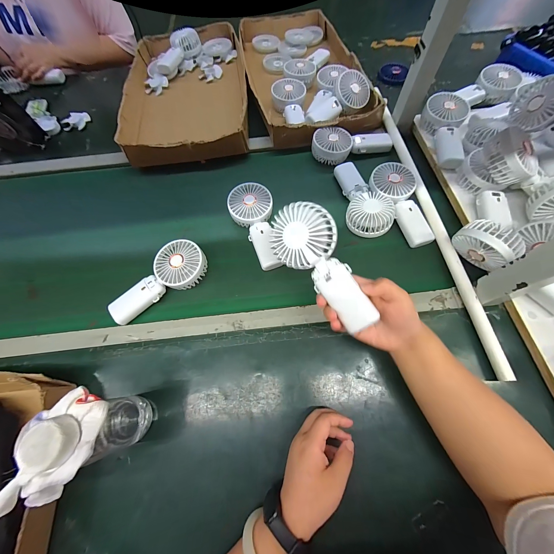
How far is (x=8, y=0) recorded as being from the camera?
674 mm

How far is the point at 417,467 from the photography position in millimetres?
321

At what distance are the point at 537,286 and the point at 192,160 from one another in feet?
2.224

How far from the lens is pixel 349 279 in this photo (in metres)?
0.298

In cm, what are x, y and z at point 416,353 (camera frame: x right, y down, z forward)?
(17.3, 9.5, 29.6)

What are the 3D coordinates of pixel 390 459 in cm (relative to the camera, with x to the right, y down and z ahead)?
(15.5, 24.9, 32.7)

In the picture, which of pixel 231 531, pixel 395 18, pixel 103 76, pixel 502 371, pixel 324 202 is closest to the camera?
pixel 231 531

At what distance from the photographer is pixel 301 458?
0.280m

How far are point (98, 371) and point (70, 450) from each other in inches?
7.26

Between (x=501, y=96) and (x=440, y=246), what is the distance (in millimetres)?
434

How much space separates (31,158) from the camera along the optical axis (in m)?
0.627

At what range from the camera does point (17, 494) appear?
226mm

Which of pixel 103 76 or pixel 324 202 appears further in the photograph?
pixel 103 76

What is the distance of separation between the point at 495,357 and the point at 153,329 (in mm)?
538

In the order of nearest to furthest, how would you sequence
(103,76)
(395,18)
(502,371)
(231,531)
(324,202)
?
1. (231,531)
2. (502,371)
3. (324,202)
4. (103,76)
5. (395,18)

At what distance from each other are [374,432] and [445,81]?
862 mm

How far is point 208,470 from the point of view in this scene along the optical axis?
12.89 inches

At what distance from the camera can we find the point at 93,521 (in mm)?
310

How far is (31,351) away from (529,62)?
1.220 metres

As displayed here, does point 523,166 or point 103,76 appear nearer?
point 523,166

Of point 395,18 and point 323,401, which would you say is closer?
point 323,401

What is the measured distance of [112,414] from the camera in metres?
0.328

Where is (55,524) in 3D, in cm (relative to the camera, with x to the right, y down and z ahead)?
(-28.4, 31.8, 30.7)
